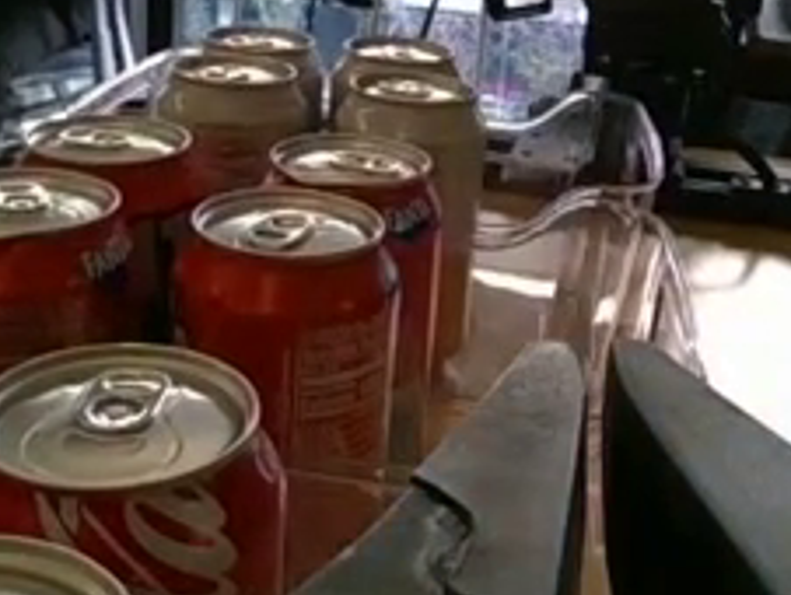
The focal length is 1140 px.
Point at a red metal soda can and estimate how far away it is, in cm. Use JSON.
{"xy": [288, 292], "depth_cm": 29.8}
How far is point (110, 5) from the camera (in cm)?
248.1
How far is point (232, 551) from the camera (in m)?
0.213
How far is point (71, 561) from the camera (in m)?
0.174
